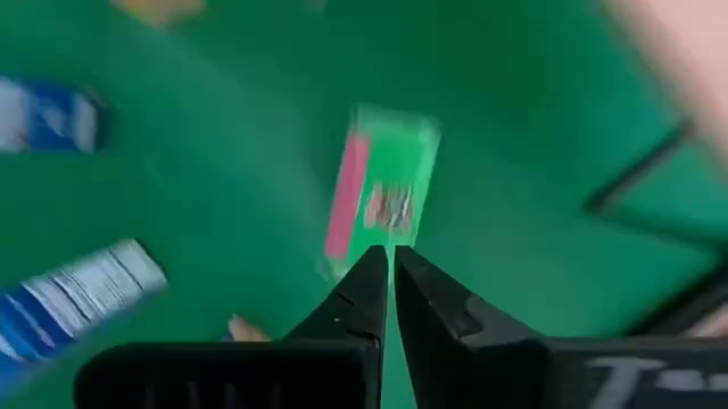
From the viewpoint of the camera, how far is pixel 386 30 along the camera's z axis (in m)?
0.270

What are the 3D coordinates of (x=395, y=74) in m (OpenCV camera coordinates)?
(0.025, -0.095, 0.274)

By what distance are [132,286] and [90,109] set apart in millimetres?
141

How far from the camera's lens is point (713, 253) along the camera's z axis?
28.2 cm

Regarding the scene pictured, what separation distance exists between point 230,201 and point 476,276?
0.668ft

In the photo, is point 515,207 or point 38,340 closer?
point 38,340

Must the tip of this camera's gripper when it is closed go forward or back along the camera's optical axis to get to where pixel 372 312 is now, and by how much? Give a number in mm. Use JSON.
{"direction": "back", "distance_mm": 43}

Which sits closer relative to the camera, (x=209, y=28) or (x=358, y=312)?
(x=358, y=312)

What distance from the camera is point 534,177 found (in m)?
0.282

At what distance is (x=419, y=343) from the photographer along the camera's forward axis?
3.08 inches

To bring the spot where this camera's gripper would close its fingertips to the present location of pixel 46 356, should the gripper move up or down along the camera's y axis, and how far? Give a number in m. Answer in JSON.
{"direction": "down", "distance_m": 0.062}

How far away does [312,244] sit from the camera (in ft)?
0.968

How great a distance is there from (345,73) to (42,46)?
0.762ft

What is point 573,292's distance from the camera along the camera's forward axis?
0.958ft

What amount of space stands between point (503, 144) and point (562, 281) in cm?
11.9

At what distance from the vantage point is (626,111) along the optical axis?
0.893ft

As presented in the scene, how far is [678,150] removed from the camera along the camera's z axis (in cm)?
27.4

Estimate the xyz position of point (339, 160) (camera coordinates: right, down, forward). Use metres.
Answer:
(-0.017, -0.032, 0.285)

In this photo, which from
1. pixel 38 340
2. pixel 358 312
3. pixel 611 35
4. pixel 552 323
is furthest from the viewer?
pixel 552 323

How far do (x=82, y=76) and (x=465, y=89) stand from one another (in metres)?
0.293

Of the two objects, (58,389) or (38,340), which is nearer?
(38,340)

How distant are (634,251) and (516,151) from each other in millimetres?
123

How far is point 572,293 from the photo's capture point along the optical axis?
0.292 metres

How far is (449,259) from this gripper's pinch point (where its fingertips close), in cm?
19.5

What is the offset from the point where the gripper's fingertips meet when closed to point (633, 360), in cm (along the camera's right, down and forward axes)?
(1.5, -0.3, -7.5)

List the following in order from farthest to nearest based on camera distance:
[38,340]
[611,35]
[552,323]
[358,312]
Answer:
[552,323]
[611,35]
[38,340]
[358,312]

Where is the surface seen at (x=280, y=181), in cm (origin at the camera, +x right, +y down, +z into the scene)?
(-6.3, -1.6, 28.9)
